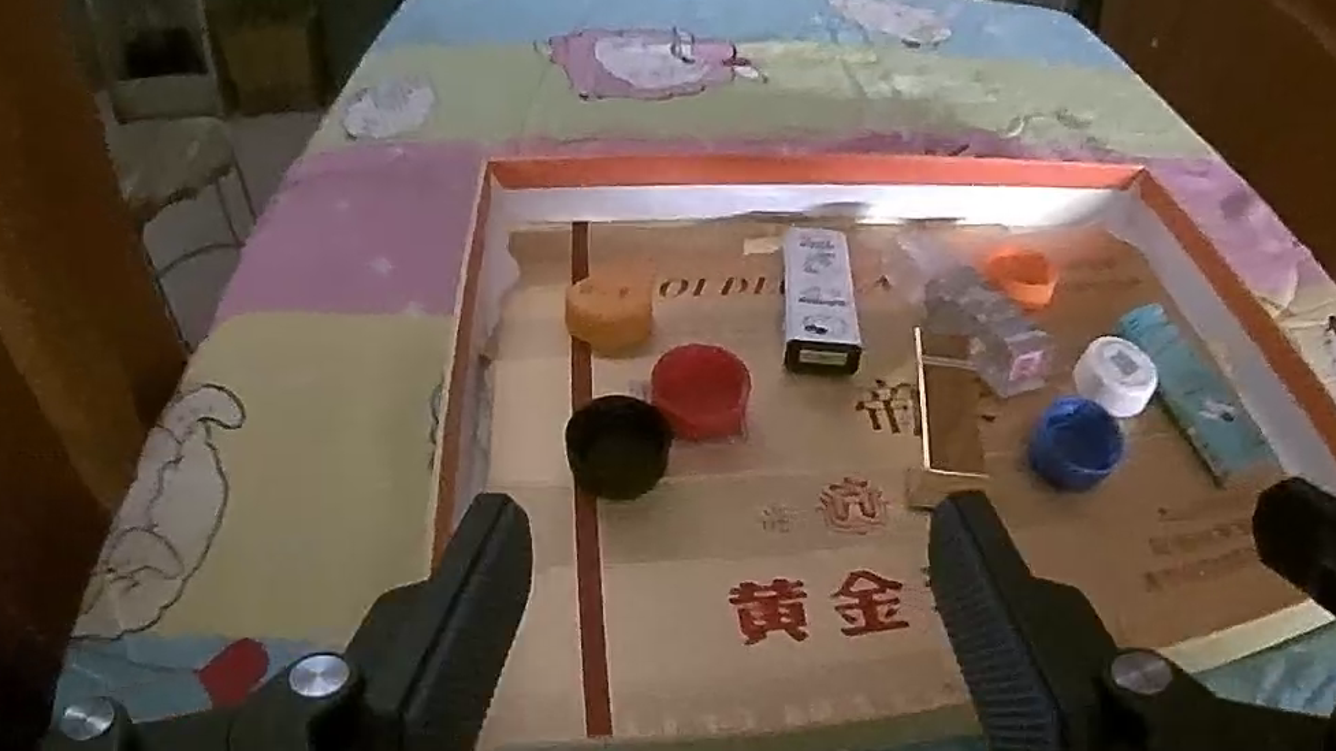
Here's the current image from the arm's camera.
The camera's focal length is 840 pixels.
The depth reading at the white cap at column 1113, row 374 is 27.4 cm.
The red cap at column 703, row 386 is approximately 3.0 cm in width.
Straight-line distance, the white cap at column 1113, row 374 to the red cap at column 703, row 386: 14.4 cm.
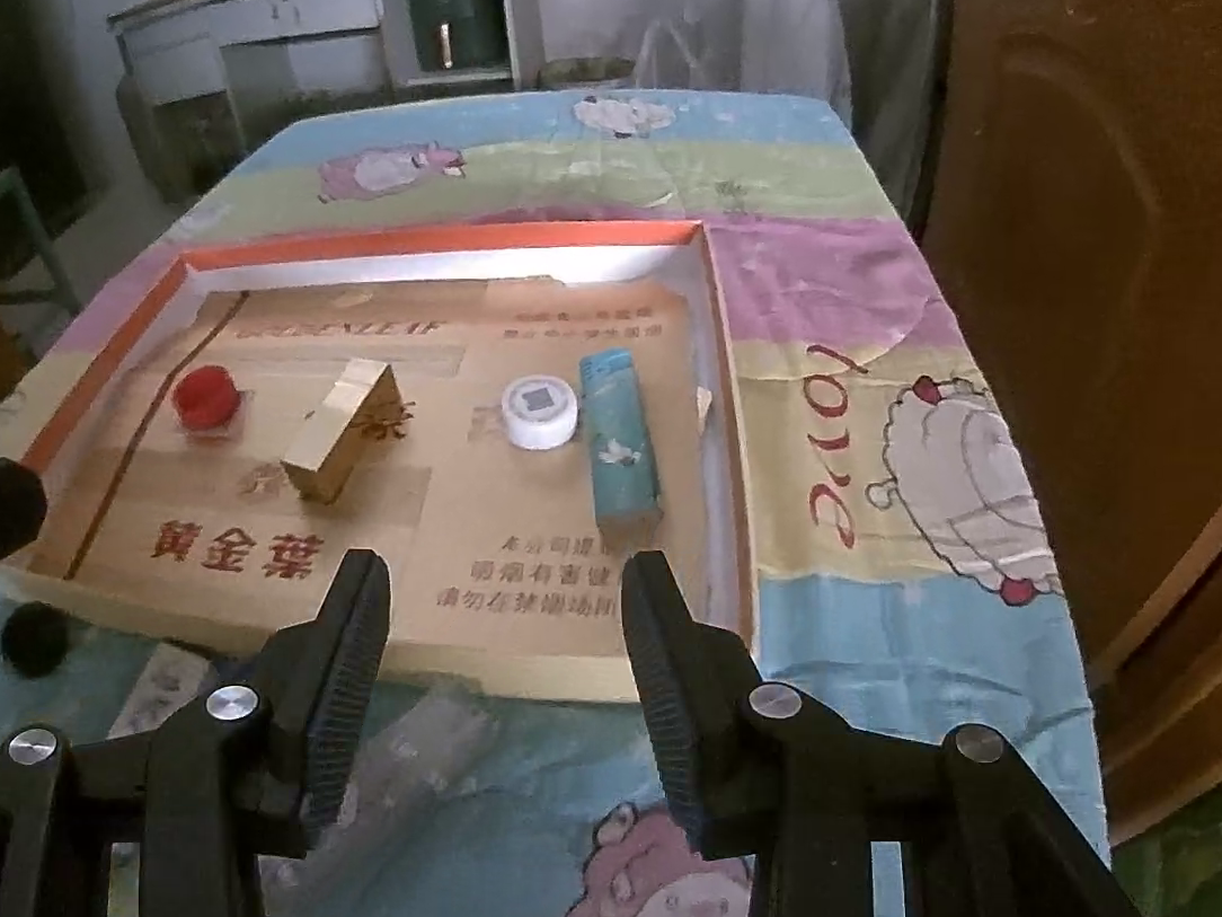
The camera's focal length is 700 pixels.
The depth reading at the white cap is 26.3 cm.
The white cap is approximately 2.9 cm in width.
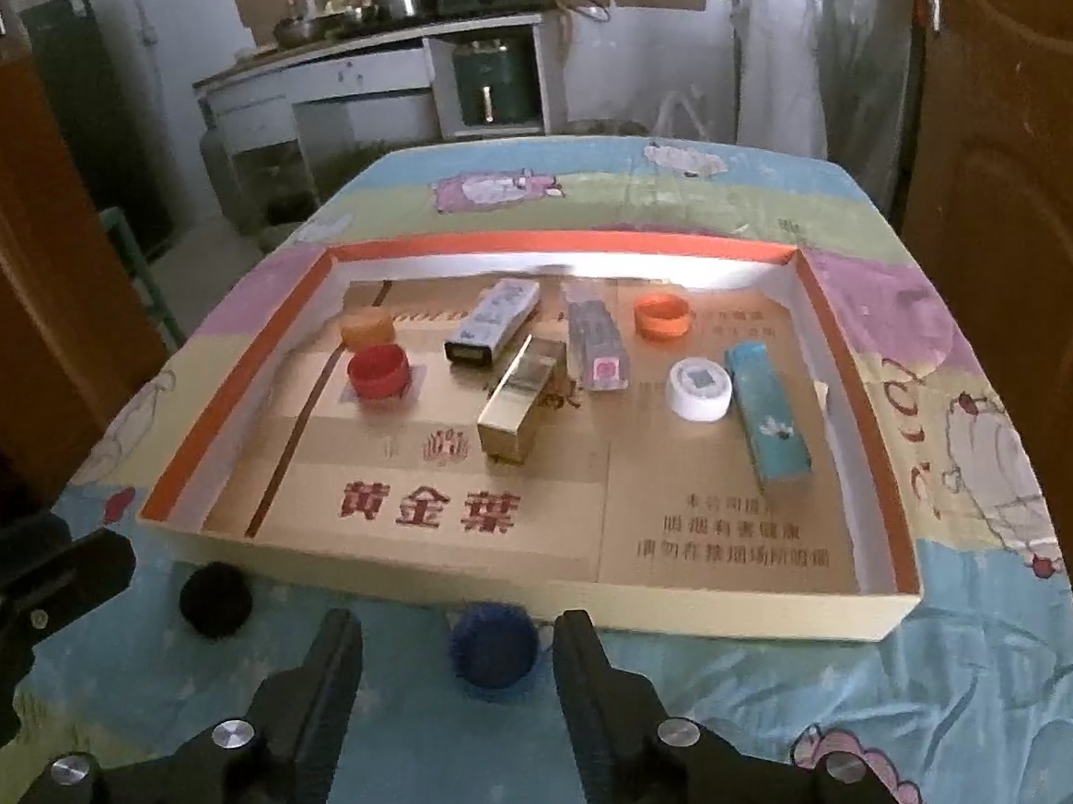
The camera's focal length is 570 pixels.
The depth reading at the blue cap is 17.9 cm.
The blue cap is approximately 2.9 cm in width.
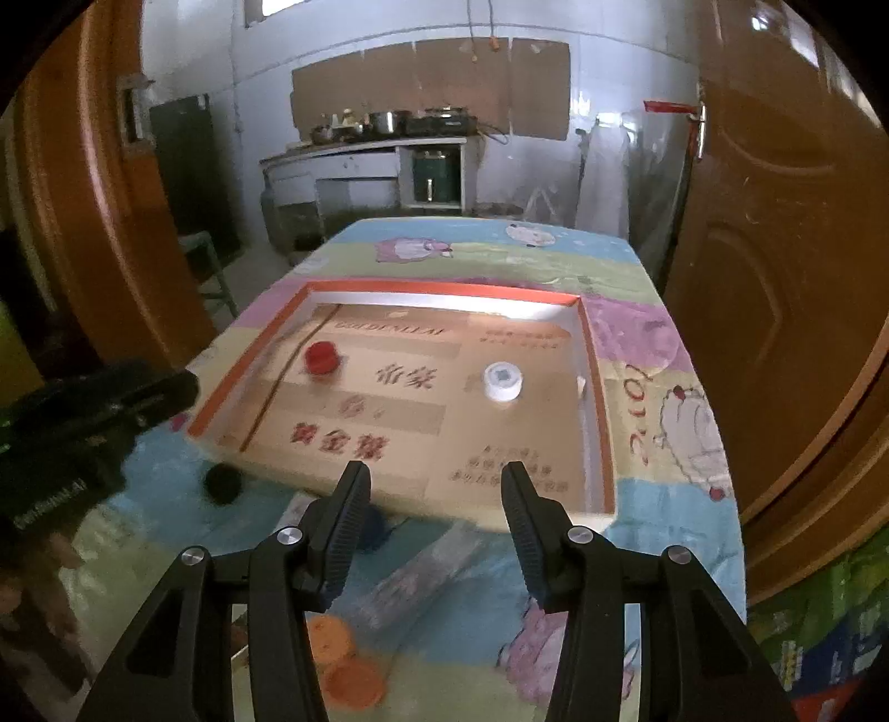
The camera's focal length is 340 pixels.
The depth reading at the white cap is 25.4 cm.
